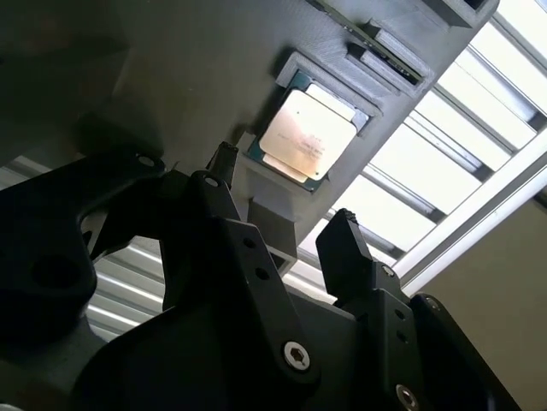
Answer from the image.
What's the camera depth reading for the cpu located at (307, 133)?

Roughly 0.178 m

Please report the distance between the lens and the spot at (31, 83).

Roughly 0.177 m

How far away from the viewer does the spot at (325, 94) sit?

Roughly 0.171 m

